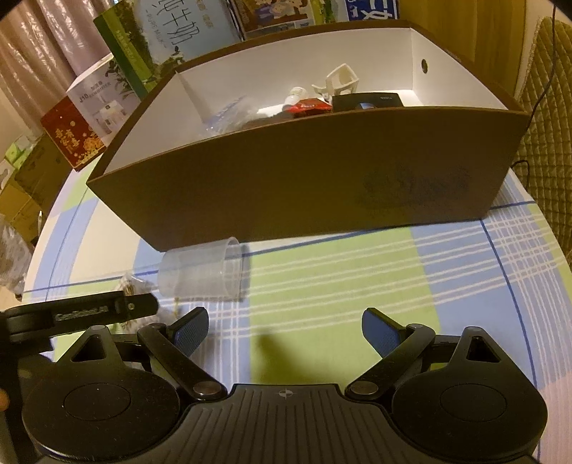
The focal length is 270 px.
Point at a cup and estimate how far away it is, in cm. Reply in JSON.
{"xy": [205, 270], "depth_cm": 21.5}
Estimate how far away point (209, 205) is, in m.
0.200
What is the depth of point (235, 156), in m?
0.157
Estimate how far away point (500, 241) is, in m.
0.185
